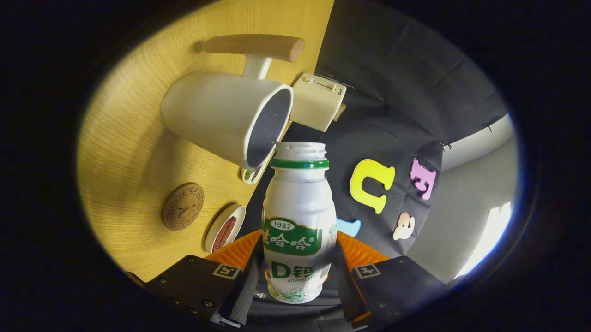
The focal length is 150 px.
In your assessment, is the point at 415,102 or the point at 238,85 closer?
the point at 238,85

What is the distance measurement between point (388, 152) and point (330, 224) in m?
0.852

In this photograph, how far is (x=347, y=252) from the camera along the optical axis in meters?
0.094

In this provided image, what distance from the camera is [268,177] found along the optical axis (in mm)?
713

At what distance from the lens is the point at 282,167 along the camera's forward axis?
0.296ft

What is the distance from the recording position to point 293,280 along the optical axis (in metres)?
0.090

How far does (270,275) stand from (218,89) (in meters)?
0.160

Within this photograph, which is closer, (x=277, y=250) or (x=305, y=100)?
(x=277, y=250)

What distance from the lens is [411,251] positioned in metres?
0.747

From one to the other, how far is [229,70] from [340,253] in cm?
24.5

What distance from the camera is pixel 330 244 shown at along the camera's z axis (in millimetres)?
97

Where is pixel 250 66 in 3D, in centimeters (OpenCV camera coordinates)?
(-2.8, -7.0, 6.3)

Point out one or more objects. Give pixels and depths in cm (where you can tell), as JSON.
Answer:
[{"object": "white juice bottle", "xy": [299, 216], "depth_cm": 8.6}, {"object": "white cup", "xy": [221, 115], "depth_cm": 6.7}, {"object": "round brown coaster", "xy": [183, 206], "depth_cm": 16.8}, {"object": "switch", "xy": [333, 88], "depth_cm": 35.6}, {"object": "wooden handle", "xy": [256, 46]}, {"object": "wooden table", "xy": [129, 152]}]

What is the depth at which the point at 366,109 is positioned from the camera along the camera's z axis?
76.4 centimetres

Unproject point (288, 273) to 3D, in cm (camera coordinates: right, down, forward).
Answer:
(-0.7, 8.8, 9.0)

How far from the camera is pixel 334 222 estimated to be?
99 millimetres

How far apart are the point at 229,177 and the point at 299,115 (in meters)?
0.331

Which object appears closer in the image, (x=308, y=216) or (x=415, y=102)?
(x=308, y=216)
